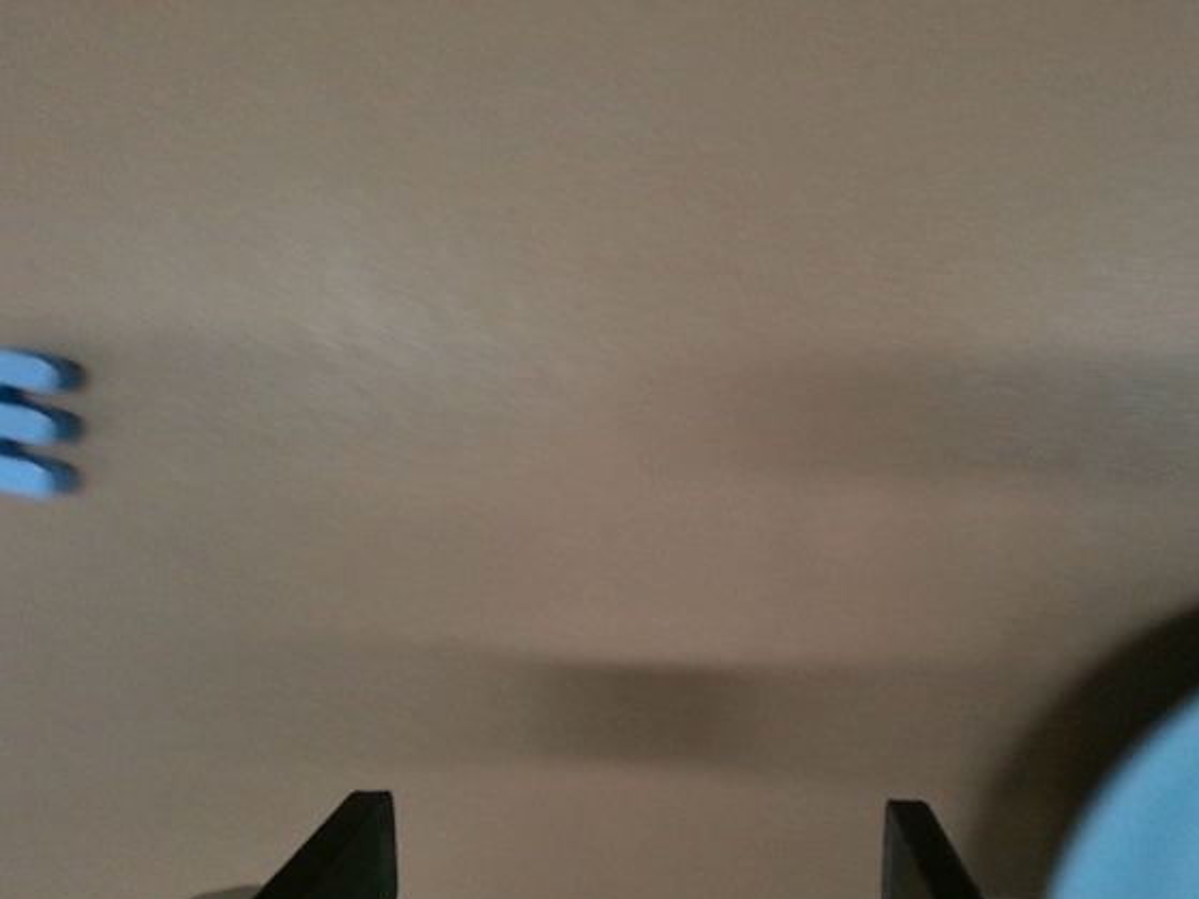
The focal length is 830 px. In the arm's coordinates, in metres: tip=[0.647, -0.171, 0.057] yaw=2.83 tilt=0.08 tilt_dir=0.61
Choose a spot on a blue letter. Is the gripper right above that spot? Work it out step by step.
Blue letter: at (31, 423)
Spot straight below the gripper: (665, 718)
Gap right in the picture ~ -0.160 m
Gap up in the picture ~ 0.083 m
Picture right, in the arm's axes = (cos(yaw), sin(yaw)) = (cos(2.83), sin(2.83)) = (-0.952, 0.307)
Picture up, in the arm's axes = (-sin(yaw), cos(yaw)) = (-0.307, -0.952)
Move = gap right * picture right + gap up * picture up = -0.160 * (-0.952, 0.307) + 0.083 * (-0.307, -0.952) = (0.127, -0.128) m
Target = tip + move = (0.647, -0.171) + (0.127, -0.128) = (0.774, -0.299) m
Length of the move = sqrt(0.127**2 + (-0.128)**2) = 0.180 m
Lined up (within 0.02 m)? 0.180 >= 0.02, so no
